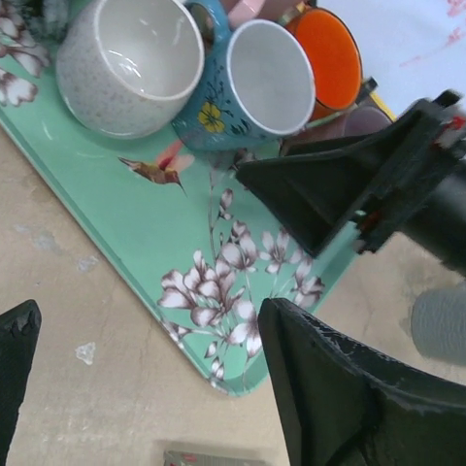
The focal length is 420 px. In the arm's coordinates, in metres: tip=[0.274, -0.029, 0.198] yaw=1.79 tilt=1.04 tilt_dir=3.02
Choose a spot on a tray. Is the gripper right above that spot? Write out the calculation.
Tray: at (203, 254)
Spot straight below the gripper: (44, 297)
Offset right in the image: about 0.136 m
Offset up in the image: about 0.037 m
Image right, in the arm's axes = (cos(yaw), sin(yaw)) = (cos(1.79), sin(1.79)) = (-0.217, 0.976)
Image up, in the arm's axes = (-sin(yaw), cos(yaw)) = (-0.976, -0.217)
Move = offset right * image right + offset up * image up = 0.136 * (-0.217, 0.976) + 0.037 * (-0.976, -0.217) = (-0.066, 0.125) m
Goal = tip + move = (0.274, -0.029) + (-0.066, 0.125) = (0.208, 0.096) m
Distance to move = sqrt((-0.066)^2 + 0.125^2) = 0.141 m
Lined up (within 0.02 m)? 0.141 >= 0.02, so no
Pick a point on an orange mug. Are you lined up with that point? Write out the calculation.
Orange mug: at (320, 33)
Spot straight below the gripper: (44, 297)
Offset right in the image: about 0.210 m
Offset up in the image: about 0.231 m
Image right, in the arm's axes = (cos(yaw), sin(yaw)) = (cos(1.79), sin(1.79)) = (-0.217, 0.976)
Image up, in the arm's axes = (-sin(yaw), cos(yaw)) = (-0.976, -0.217)
Move = offset right * image right + offset up * image up = 0.210 * (-0.217, 0.976) + 0.231 * (-0.976, -0.217) = (-0.271, 0.155) m
Goal = tip + move = (0.274, -0.029) + (-0.271, 0.155) = (0.003, 0.126) m
Distance to move = sqrt((-0.271)^2 + 0.155^2) = 0.312 m
Lined up (within 0.02 m)? 0.312 >= 0.02, so no
